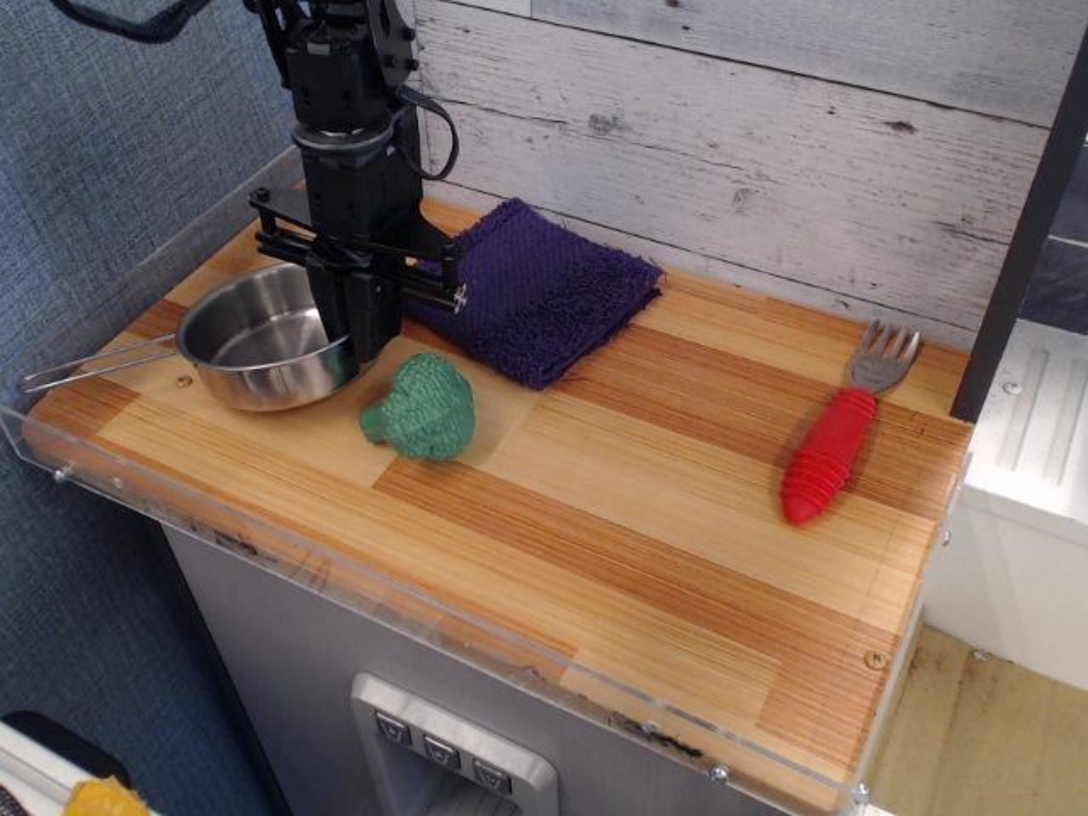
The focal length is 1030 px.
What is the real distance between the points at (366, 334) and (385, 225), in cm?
5.0
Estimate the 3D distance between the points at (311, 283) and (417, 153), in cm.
7.2
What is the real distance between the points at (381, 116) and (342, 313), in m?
0.094
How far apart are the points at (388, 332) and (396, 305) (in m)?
0.013
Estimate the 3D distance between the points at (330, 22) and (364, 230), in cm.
7.9
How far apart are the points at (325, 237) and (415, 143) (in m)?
0.055
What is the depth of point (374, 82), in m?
0.391
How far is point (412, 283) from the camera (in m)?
0.433
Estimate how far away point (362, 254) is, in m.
0.448
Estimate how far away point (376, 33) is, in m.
0.367
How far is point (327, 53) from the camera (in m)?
0.374
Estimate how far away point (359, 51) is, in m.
0.374
